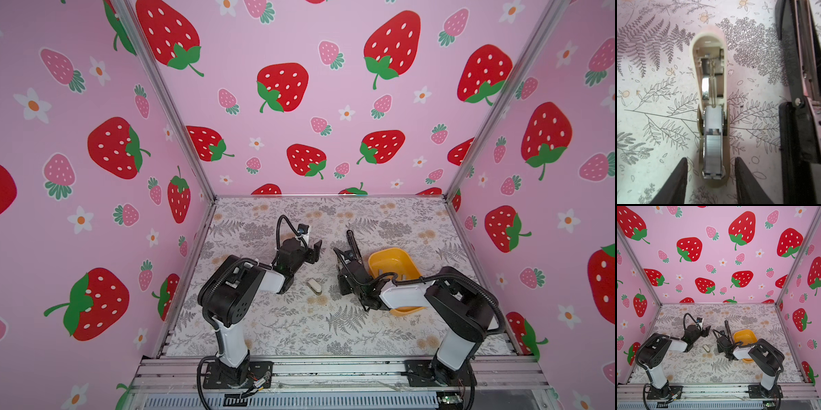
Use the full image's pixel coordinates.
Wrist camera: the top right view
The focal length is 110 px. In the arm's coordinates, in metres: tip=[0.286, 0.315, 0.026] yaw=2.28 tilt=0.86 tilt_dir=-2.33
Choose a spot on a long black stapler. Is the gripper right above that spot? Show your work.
Long black stapler: at (806, 106)
Spot straight below the gripper: (709, 164)
Error right in the image ≈ 0.074 m
Error up in the image ≈ 0.039 m
Image right, in the arm's axes = (cos(yaw), sin(yaw)) = (cos(2.28), sin(2.28)) = (-0.651, 0.759)
Image up, in the arm's axes = (-sin(yaw), cos(yaw)) = (-0.759, -0.651)
Move = error right · image right + error up · image up = 0.074 · (-0.651, 0.759) + 0.039 · (-0.759, -0.651) = (-0.078, 0.031) m
Target = tip + move = (0.286, 0.315) + (-0.078, 0.031) = (0.208, 0.346) m
Distance to move = √((-0.078)² + 0.031²) = 0.084 m
Lined up (within 0.02 m)? 0.084 ≥ 0.02, so no
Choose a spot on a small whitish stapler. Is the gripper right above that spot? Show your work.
Small whitish stapler: at (693, 58)
Spot straight below the gripper: (709, 164)
Error right in the image ≈ -0.004 m
Error up in the image ≈ 0.059 m
Image right, in the arm's axes = (cos(yaw), sin(yaw)) = (cos(2.28), sin(2.28)) = (-0.651, 0.759)
Image up, in the arm's axes = (-sin(yaw), cos(yaw)) = (-0.759, -0.651)
Move = error right · image right + error up · image up = -0.004 · (-0.651, 0.759) + 0.059 · (-0.759, -0.651) = (-0.042, -0.041) m
Target = tip + move = (0.286, 0.315) + (-0.042, -0.041) = (0.244, 0.274) m
Distance to move = √((-0.042)² + (-0.041)²) = 0.059 m
Lined up (within 0.02 m)? 0.059 ≥ 0.02, so no
